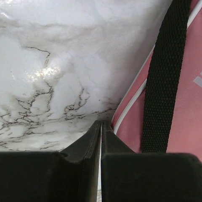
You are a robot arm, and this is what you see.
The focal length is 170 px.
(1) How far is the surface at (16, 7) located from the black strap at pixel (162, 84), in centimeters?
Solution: 10.1
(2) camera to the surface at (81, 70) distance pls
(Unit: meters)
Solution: 0.122
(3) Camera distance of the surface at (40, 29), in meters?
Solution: 0.105
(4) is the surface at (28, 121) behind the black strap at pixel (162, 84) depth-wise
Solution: yes
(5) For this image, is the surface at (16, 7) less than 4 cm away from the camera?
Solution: no
